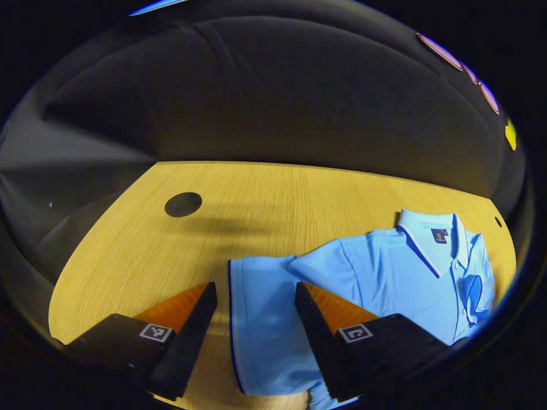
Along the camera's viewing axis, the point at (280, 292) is 13 cm out.
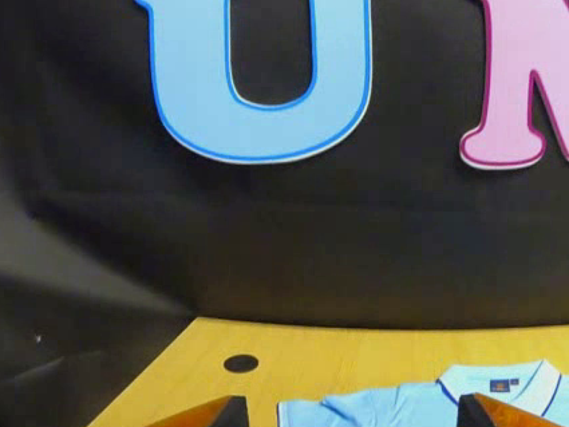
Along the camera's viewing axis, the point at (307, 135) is 52 cm out.
